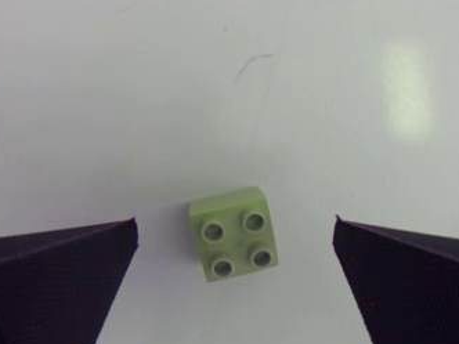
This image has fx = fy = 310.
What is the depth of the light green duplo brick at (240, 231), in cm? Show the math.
Physical size ≈ 3.1 cm
Opposite edges: (196, 243), (271, 224)
Size in the image = √((271 - 196)² + (243 - 224)²) = 77 px
Distance from the camera = focal length × physical size / size in the image = 310 × 3.1 / 77 = 12.5 cm
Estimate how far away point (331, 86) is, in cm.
13.9
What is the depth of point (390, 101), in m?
0.144
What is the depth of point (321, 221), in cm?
14.5
